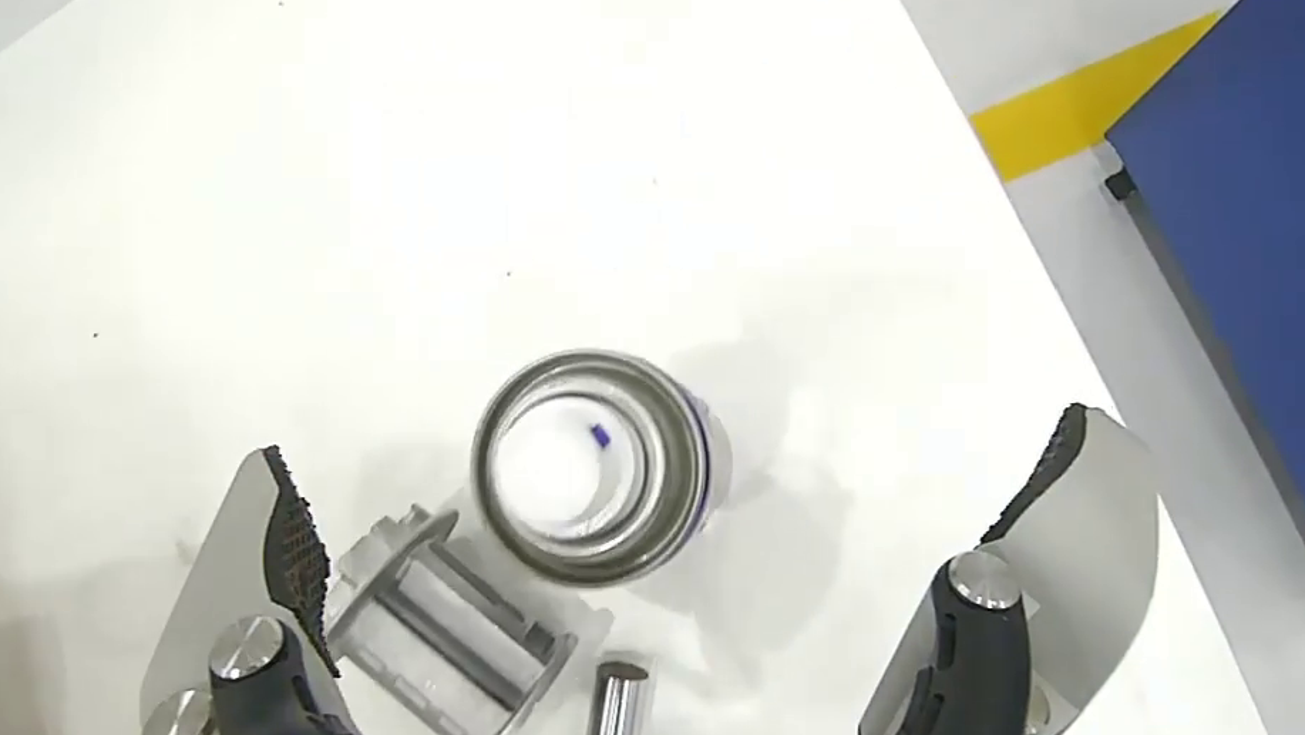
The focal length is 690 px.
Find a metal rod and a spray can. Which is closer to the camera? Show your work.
Metal rod: at (616, 717), depth ~ 19.3 cm
Spray can: at (596, 466), depth ~ 10.9 cm
Comparison: 10.9 < 19.3
Answer: spray can
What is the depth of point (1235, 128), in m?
0.622
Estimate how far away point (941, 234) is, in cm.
20.6
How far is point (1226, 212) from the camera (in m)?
0.693
